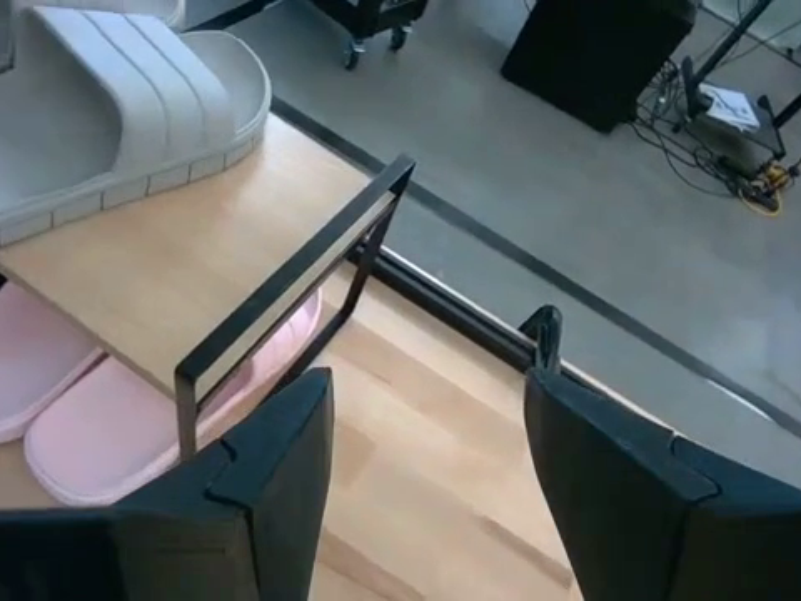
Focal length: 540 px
Query: how far is the pink slide at (17, 356) off the gripper centerline, left or right?
Options: 26.2 cm left | 26.2 cm right
Result: 26.2 cm left
Query: After going 42 cm forward, am I still short of the pink slide at (17, 356)?
Options: Yes | No
Result: No
